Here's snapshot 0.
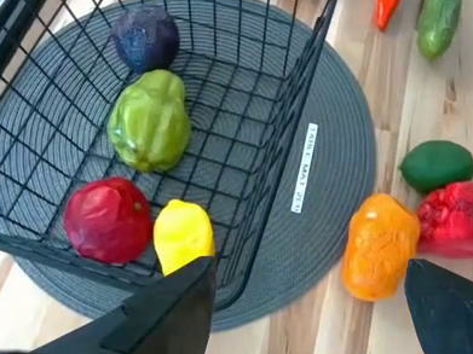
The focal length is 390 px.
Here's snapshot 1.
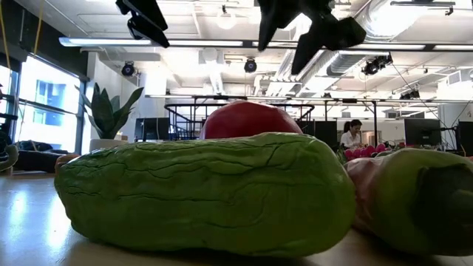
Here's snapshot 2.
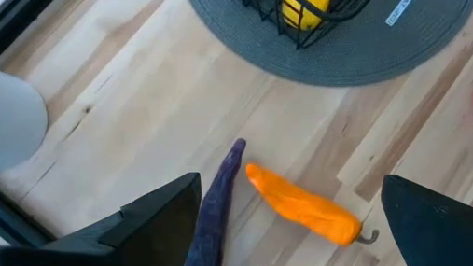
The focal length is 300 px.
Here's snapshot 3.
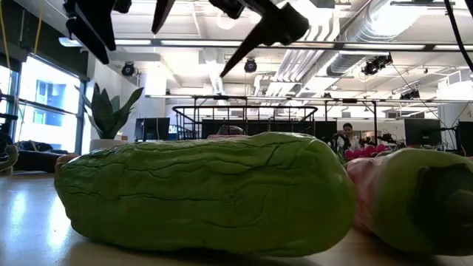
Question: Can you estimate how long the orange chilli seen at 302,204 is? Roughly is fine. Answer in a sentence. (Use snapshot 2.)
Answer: Lengthwise, the orange chilli seen at 302,204 comes in at around 14 cm.

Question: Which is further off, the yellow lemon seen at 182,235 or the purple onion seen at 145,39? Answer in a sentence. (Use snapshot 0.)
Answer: Comparing the yellow lemon seen at 182,235 with the purple onion seen at 145,39, the object at greater depth is the purple onion.

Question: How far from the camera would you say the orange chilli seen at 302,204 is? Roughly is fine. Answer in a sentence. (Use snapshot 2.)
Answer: Looking through the camera, the orange chilli seen at 302,204 is about 29 cm away.

